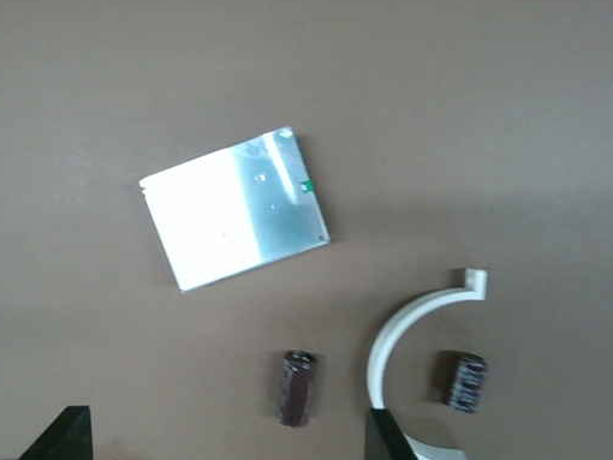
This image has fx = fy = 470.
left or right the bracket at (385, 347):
right
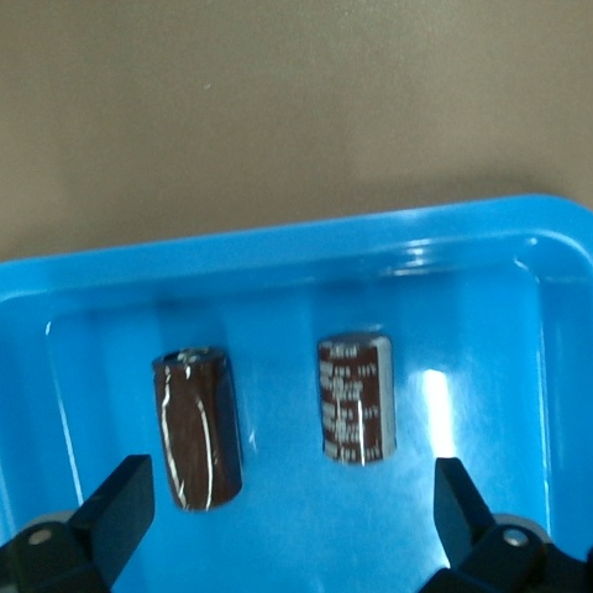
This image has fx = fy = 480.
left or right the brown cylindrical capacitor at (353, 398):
right
